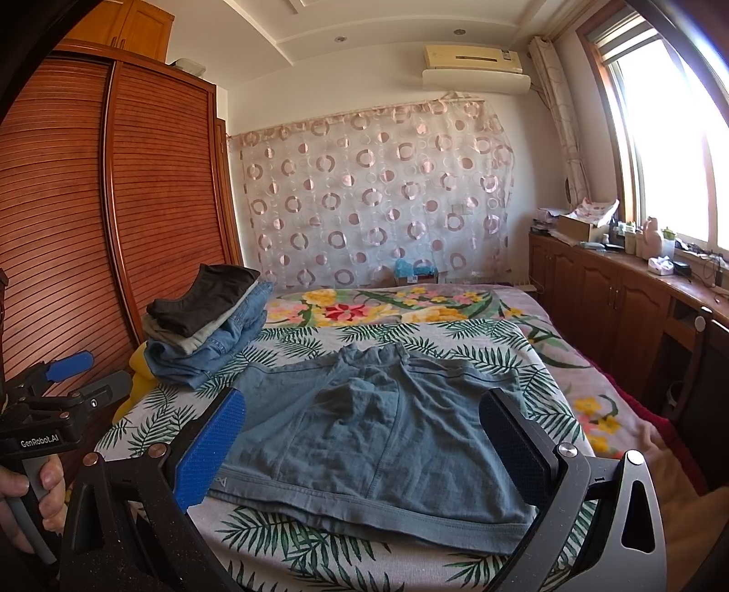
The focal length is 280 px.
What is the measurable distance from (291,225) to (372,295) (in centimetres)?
117.5

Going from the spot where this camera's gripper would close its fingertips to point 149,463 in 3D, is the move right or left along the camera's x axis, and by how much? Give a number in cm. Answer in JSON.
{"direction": "left", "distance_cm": 6.2}

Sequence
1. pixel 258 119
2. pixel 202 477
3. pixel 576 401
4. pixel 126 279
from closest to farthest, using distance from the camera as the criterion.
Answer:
1. pixel 202 477
2. pixel 576 401
3. pixel 126 279
4. pixel 258 119

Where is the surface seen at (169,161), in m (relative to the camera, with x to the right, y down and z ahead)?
(-0.847, -0.669, 0.911)

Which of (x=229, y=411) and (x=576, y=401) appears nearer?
(x=229, y=411)

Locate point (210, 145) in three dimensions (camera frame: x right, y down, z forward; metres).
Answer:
(-0.803, -0.894, 1.164)

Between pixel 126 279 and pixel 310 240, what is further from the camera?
pixel 310 240

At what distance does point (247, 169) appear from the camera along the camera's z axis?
2093 millimetres

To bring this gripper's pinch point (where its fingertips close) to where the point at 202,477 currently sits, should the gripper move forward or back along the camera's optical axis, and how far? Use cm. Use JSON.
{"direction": "back", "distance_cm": 6.0}

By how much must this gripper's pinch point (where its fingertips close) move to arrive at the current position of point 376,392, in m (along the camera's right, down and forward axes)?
(0.015, 0.049, 0.170)

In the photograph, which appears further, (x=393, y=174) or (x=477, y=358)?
(x=393, y=174)

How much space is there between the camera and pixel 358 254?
221.6 cm

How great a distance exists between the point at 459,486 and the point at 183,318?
1.417 ft

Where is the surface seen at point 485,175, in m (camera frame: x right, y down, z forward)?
(0.940, -1.047, 1.825)

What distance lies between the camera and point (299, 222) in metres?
2.199

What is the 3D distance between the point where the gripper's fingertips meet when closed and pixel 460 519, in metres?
0.127

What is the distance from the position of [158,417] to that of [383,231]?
79.88 inches

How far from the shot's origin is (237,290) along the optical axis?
482 millimetres

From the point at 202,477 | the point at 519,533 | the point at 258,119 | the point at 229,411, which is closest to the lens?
the point at 202,477

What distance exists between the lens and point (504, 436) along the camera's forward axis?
0.284 feet

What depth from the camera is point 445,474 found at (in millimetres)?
186

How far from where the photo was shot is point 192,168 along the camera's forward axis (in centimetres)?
106.5

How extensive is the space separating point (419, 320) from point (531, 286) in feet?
4.484

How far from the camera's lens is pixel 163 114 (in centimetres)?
78.9

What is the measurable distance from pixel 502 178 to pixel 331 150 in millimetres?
1343

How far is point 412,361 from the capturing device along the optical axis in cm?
35.0

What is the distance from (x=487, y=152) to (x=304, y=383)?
2195 millimetres
